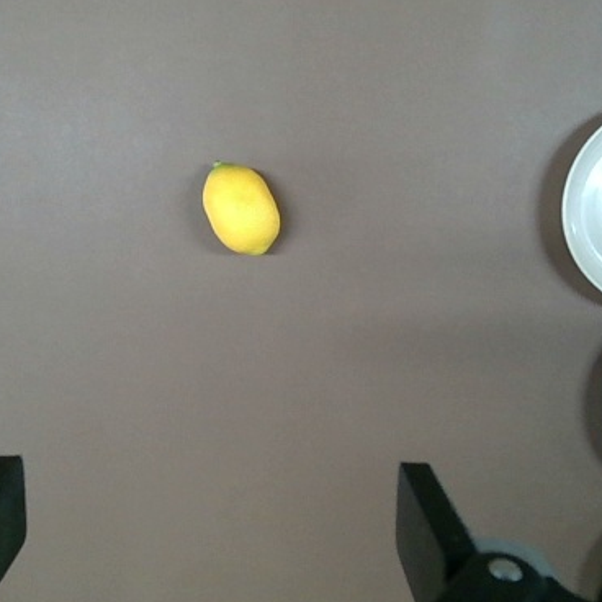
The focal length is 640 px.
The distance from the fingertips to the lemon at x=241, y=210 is 40 cm.
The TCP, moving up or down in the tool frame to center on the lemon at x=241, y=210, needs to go 7 cm up.
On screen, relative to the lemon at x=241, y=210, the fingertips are lower.
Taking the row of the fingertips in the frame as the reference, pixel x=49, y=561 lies below it.
